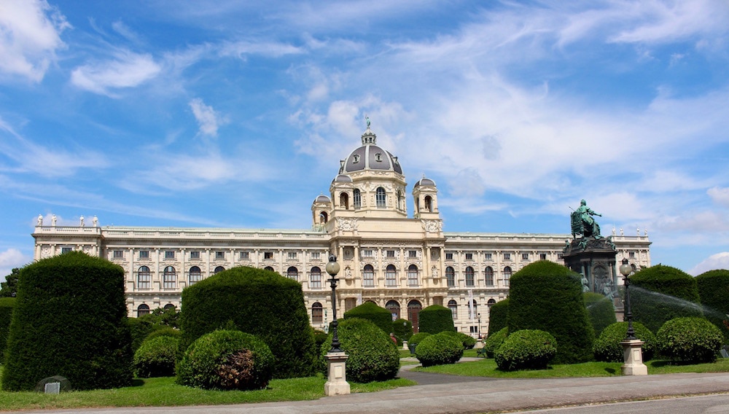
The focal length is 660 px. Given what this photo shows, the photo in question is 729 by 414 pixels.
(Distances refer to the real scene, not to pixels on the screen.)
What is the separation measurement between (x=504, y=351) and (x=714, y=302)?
15.5m

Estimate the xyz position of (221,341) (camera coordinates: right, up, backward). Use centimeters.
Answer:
(-410, -386, -1900)

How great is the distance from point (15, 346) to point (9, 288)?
4661cm

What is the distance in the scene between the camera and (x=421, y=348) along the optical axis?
32906 millimetres

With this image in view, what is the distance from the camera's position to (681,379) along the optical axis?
2141 cm

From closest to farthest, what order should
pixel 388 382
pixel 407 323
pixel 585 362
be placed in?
pixel 388 382 < pixel 585 362 < pixel 407 323

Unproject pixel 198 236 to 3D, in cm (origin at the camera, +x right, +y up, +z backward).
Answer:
(-1953, -348, -7788)

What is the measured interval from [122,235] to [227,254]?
11931 mm

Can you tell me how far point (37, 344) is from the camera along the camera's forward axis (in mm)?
19219

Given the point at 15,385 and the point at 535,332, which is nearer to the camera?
the point at 15,385

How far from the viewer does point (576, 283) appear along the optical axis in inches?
1116

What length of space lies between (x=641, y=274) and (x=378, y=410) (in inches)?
797

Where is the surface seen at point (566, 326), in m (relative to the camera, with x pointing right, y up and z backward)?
(8.44, -5.02, -27.70)

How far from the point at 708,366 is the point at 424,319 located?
118 ft

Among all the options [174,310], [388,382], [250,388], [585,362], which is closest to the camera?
[250,388]

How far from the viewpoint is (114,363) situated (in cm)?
2011

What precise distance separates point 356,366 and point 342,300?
55.3m

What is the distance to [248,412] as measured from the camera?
15562 mm

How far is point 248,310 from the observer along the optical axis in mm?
21844

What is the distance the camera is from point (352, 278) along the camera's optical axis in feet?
260

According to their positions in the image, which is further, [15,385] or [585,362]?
[585,362]

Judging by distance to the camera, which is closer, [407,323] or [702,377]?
[702,377]

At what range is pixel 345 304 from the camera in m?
78.1
